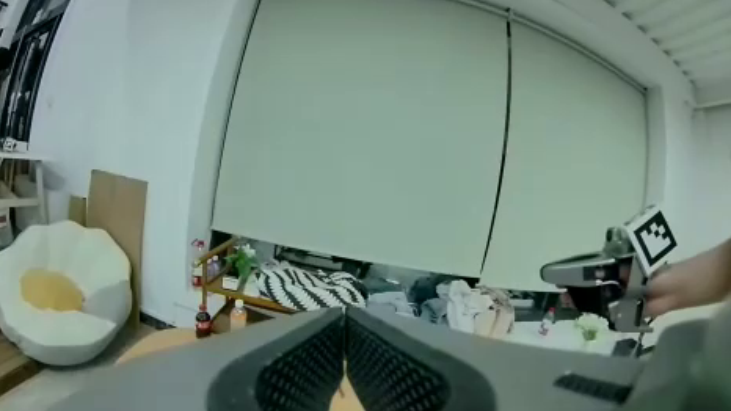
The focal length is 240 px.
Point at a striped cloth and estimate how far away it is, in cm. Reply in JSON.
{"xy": [294, 287], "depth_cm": 92.2}
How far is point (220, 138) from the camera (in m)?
1.368
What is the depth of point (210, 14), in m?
1.133
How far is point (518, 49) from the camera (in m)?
1.288
